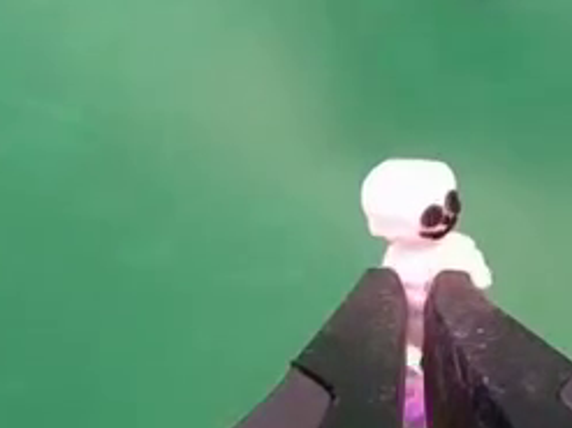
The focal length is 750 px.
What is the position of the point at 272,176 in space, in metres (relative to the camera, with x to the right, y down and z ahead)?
(-0.004, -0.011, 0.230)

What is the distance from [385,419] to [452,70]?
0.518 feet

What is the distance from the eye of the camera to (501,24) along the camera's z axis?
20.1 cm

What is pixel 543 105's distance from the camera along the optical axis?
8.02 inches

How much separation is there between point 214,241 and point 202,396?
0.179 feet

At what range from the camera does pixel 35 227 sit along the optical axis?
0.26m

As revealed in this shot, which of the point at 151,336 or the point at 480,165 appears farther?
the point at 151,336

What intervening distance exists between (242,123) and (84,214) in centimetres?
6.2

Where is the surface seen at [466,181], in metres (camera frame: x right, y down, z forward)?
(0.053, -0.010, 0.215)

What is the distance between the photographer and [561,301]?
218mm

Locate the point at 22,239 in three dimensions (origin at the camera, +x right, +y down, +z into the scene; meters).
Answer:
(-0.086, 0.008, 0.258)

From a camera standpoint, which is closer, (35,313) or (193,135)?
(193,135)

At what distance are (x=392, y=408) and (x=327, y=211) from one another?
162 mm

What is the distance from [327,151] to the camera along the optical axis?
0.733 ft

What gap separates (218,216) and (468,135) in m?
0.08

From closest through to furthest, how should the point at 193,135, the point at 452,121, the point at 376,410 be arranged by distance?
the point at 376,410, the point at 452,121, the point at 193,135

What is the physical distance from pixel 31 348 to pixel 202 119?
0.10 metres

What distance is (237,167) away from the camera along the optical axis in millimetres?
232

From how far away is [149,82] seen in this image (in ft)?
0.76

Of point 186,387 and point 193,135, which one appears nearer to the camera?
point 193,135

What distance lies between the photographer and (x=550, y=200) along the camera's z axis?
210mm

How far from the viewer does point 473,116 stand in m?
0.21

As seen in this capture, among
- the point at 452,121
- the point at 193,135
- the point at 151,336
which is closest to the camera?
the point at 452,121
